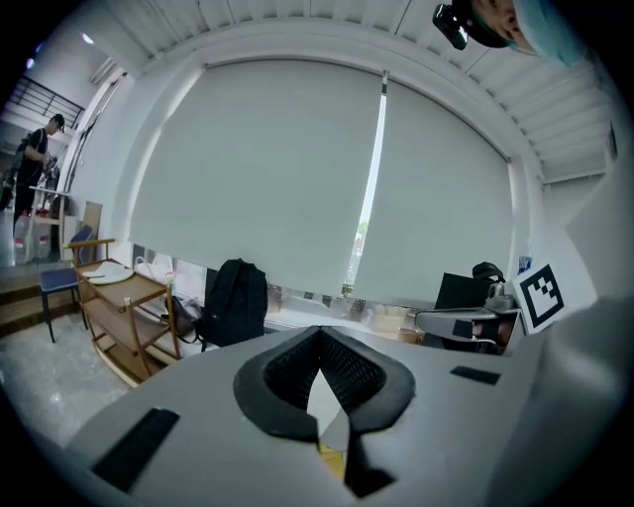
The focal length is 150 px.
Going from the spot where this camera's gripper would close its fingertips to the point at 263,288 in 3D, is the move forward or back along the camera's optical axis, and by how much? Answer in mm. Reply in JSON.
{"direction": "forward", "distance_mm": 626}

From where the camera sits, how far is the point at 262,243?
79.8 cm

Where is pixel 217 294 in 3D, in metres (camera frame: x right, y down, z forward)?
(-0.518, 0.220, 0.667)

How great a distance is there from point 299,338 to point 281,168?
35.15 inches

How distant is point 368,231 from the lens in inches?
31.86

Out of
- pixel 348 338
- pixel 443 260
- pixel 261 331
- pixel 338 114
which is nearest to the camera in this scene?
pixel 348 338

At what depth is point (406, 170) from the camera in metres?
0.80

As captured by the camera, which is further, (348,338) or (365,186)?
(365,186)

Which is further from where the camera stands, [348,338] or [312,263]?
[312,263]

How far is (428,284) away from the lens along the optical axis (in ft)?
2.77

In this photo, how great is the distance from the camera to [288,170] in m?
0.78

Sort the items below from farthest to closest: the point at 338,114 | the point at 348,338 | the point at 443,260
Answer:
the point at 443,260, the point at 338,114, the point at 348,338

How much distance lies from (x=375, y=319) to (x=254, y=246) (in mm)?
1142

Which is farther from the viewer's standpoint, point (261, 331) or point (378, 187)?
point (378, 187)

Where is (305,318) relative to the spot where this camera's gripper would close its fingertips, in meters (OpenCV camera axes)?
(-0.118, 0.516, 1.101)

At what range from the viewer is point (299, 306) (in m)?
1.33

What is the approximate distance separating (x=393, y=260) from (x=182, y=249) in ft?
4.27

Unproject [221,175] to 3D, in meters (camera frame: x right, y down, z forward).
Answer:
(-0.585, -0.460, 0.752)

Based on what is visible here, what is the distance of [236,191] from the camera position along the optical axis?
0.77 meters

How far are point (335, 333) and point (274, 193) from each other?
2.720 feet

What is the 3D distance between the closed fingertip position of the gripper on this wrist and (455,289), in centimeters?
72.6

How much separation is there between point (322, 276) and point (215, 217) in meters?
0.72

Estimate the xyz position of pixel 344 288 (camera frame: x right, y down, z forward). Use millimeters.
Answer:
(150, 215, 850)

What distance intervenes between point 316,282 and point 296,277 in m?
0.12

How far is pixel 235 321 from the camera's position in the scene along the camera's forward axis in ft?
2.17

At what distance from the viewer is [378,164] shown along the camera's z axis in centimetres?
79.8

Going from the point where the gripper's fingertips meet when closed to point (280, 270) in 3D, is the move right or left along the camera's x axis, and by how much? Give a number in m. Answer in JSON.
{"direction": "left", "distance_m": 0.219}
